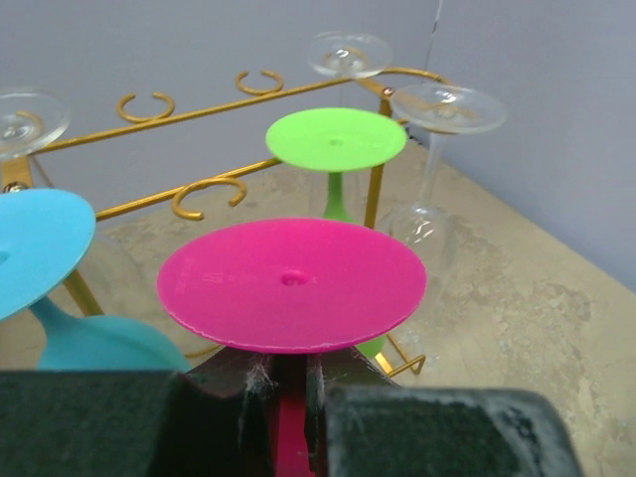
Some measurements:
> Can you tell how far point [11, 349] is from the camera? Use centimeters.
47.5 centimeters
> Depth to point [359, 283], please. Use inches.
4.2 inches
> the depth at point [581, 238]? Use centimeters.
66.5 centimeters
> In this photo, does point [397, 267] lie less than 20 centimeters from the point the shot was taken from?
yes
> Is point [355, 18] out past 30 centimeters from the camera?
yes
